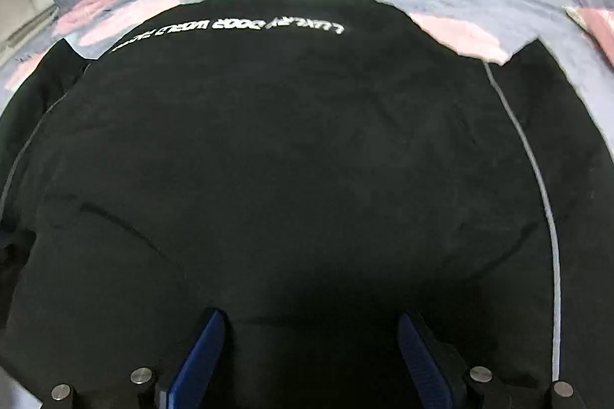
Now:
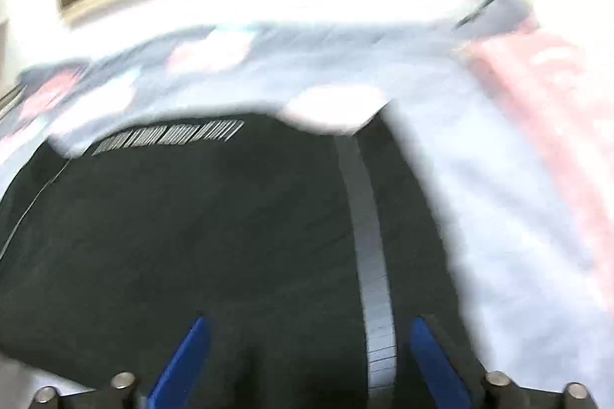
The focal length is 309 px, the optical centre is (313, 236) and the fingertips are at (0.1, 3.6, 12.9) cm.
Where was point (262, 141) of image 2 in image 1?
[390, 42]
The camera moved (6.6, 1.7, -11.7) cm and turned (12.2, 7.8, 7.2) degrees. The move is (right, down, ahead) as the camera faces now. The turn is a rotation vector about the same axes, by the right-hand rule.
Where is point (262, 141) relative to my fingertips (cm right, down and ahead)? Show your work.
Match in image 1: (390, 42)
Lens distortion: too large to triangulate
Depth by eye ≈ 29.8 cm
Right of the camera ≈ -5.1 cm
Down from the camera ≈ -9.6 cm
From the fingertips = (right, down, depth) - fingertips = (-5.1, -9.6, 29.8) - (0.1, 3.6, 12.9) = (-5.2, -13.2, 16.9) cm
Is that point where the fingertips would close? no
